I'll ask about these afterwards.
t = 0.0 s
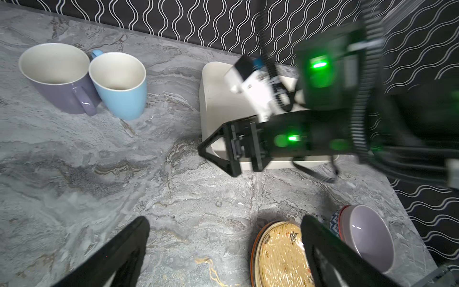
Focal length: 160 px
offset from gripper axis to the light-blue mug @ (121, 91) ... 6.5 inches left and 1.2 inches up.
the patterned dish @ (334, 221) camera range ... 14.3 inches.
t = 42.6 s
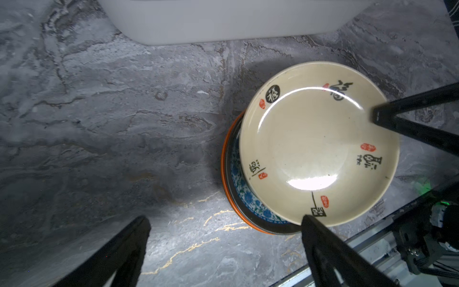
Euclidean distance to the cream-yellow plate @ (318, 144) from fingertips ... 5.6 inches.
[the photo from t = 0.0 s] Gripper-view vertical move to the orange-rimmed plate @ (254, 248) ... Down.
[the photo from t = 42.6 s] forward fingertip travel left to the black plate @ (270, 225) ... 2.3 inches.
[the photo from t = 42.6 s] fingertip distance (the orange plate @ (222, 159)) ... 3.5 inches.
